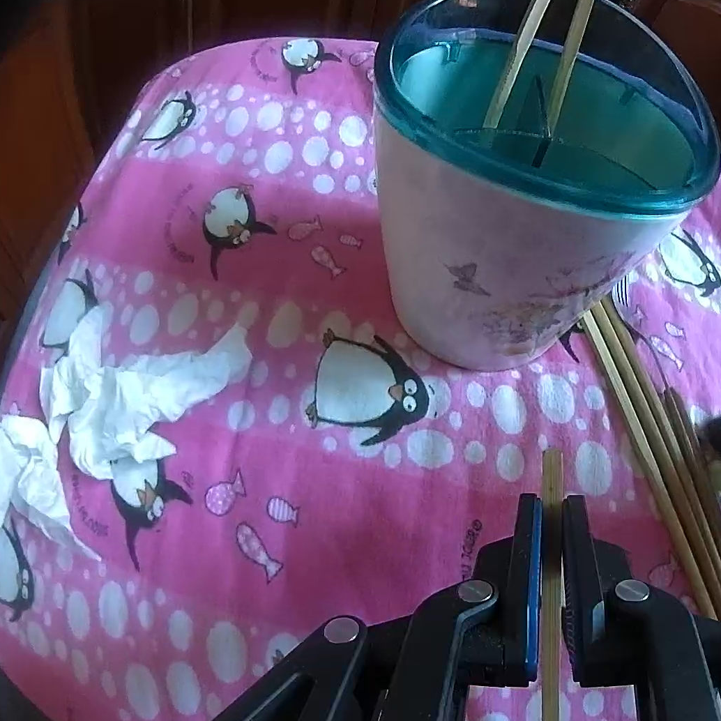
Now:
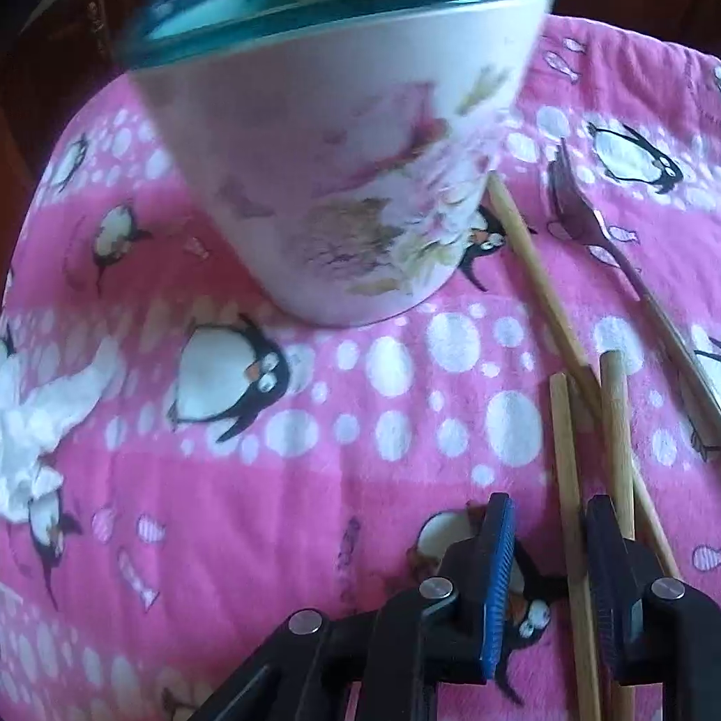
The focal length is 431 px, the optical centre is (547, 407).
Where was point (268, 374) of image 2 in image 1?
[410, 396]
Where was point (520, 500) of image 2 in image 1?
[596, 520]
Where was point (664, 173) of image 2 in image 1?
[707, 277]
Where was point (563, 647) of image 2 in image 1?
hidden
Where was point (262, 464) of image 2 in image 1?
[403, 469]
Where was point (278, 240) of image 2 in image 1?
[473, 309]
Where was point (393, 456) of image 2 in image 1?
[510, 478]
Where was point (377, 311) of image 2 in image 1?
[501, 363]
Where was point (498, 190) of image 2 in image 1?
hidden
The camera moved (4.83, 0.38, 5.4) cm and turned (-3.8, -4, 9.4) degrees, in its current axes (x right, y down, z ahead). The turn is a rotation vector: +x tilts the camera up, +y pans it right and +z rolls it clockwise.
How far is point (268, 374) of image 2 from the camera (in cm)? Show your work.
Same point in image 1: (410, 396)
Lens distortion: too large to triangulate
Depth by eye: about 12.4 cm
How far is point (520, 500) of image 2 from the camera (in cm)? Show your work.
Same point in image 1: (596, 520)
Lens distortion: small
Without the rotation = (596, 520) rotated by (3.8, 4, -9.4) degrees = (641, 479)
Parallax in x = 641 - 520 = 121 px
Pixels from centre = 641 - 547 = 94 px
Depth = (focal length * move right - pixels from centre * move ahead) / parallax = (431 * 4.83 - 94 * 5.4) / 121 = (2081.73 - 507.6) / 121 = 1574.13 / 121 = 13.0 cm
